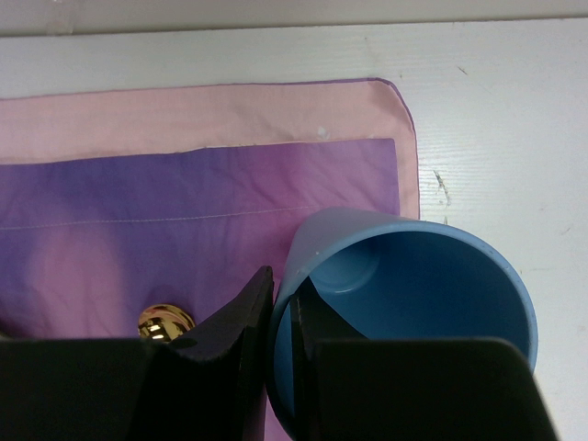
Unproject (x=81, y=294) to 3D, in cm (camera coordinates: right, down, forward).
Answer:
(-14.9, 4.9, 25.0)

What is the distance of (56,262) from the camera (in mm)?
249

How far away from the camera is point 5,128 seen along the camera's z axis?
0.251 meters

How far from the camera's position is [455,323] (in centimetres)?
14.8

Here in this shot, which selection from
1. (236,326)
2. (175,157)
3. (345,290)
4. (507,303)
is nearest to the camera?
(236,326)

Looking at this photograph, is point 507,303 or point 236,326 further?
point 507,303

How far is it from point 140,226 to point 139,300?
0.170 feet

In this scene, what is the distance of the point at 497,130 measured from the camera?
0.265 meters

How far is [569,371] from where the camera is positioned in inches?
10.51

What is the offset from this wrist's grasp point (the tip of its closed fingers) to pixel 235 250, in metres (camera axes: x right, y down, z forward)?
(-0.037, 0.000, 0.104)

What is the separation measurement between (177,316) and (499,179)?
0.814 feet

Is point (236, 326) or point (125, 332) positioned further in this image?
point (125, 332)

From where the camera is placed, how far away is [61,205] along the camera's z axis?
24.9 cm

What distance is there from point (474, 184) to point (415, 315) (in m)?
0.138

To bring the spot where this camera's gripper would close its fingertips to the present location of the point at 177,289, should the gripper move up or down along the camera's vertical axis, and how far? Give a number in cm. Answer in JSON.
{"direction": "down", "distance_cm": 2.7}

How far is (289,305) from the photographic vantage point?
0.333 feet

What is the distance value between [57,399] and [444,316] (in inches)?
6.01

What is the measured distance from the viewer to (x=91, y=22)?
24.4 cm

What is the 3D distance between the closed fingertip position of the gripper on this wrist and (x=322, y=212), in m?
0.102

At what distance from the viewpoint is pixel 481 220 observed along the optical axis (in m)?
0.264

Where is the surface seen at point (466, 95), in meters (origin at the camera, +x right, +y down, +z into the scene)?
(0.125, -0.094, 0.264)

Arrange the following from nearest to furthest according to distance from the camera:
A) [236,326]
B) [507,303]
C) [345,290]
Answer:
[236,326] < [507,303] < [345,290]

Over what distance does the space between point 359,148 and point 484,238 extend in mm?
113

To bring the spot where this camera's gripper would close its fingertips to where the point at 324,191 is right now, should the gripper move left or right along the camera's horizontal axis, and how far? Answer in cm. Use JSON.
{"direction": "right", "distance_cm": 2.6}

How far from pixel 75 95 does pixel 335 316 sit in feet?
0.851

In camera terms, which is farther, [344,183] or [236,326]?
[344,183]

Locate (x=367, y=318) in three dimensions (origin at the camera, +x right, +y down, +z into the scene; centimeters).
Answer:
(3.9, 5.1, 19.5)
